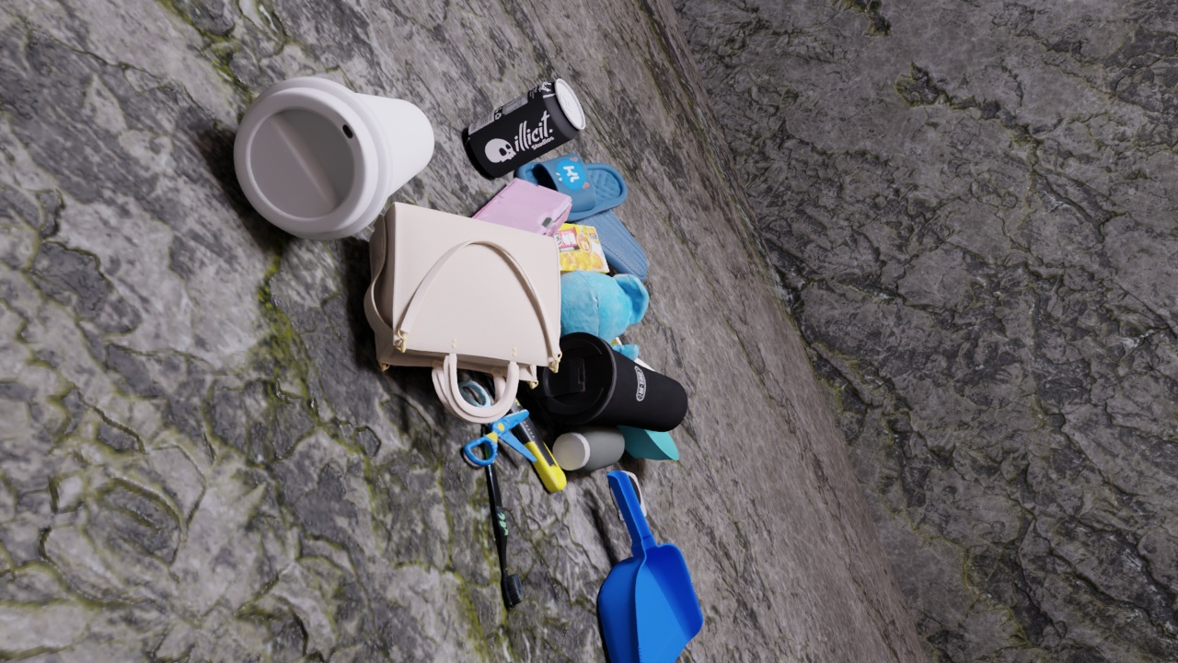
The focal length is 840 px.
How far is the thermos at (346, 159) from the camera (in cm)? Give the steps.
Edges: (233, 153), (433, 153)
Actual span across the view ≈ 18.2 cm
Span in the image = 433 − 233 = 200 px
Distance from the camera = focal length × actual span ÷ span in the image = 840 × 18.2 ÷ 200 = 76.4 cm
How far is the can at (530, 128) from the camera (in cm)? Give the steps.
Edges: (469, 158), (578, 99)
Actual span across the view ≈ 16.3 cm
Span in the image = √((578 − 469)² + (158 − 99)²) = 124 px
Distance from the camera = focal length × actual span ÷ span in the image = 840 × 16.3 ÷ 124 = 110.4 cm
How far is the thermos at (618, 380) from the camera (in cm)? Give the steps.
Edges: (559, 343), (687, 413)
Actual span across the view ≈ 17.6 cm
Span in the image = √((687 − 559)² + (413 − 343)²) = 146 px
Distance from the camera = focal length × actual span ÷ span in the image = 840 × 17.6 ÷ 146 = 101.3 cm
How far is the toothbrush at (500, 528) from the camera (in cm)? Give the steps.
Edges: (492, 464), (514, 607)
Actual span across the view ≈ 14.5 cm
Span in the image = √((514 − 492)² + (607 − 464)²) = 145 px
Distance from the camera = focal length × actual span ÷ span in the image = 840 × 14.5 ÷ 145 = 84.0 cm
